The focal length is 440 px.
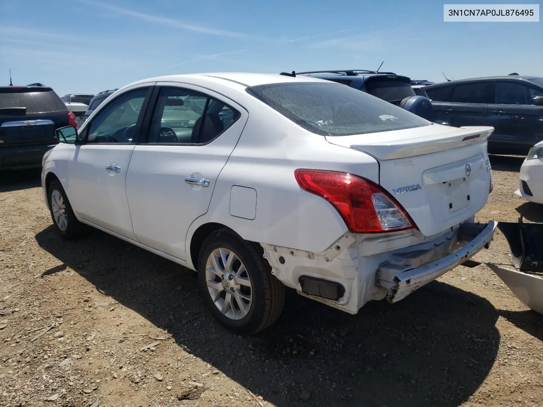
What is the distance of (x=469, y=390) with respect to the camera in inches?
96.0

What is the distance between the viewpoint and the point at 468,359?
2.70 m

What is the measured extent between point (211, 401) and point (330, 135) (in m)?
1.66

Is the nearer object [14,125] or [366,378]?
[366,378]

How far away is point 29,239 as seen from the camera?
16.5ft

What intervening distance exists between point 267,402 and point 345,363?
576 millimetres

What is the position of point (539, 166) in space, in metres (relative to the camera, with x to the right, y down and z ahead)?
(3.15, -0.43, 5.12)

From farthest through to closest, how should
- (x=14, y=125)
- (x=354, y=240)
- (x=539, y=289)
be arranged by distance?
(x=14, y=125) → (x=539, y=289) → (x=354, y=240)

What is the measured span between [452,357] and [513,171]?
6.66 m

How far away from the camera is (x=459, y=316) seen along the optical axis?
10.4ft

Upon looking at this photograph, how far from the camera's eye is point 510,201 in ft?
20.0

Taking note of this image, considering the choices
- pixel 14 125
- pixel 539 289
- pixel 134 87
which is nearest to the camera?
pixel 539 289

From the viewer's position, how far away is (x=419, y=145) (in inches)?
92.1

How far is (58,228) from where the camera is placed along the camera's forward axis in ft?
16.2

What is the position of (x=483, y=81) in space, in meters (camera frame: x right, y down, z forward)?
(4.30, -2.49, 8.85)

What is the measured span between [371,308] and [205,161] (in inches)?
65.0

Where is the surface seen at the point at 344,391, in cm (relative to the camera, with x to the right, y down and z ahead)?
(41, 106, 246)

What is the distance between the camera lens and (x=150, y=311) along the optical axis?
339 cm

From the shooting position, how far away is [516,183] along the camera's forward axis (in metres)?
7.09

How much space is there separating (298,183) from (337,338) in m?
1.22

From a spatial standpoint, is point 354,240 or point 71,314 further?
point 71,314

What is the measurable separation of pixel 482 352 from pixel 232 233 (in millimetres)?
1756

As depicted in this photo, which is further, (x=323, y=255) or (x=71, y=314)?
(x=71, y=314)
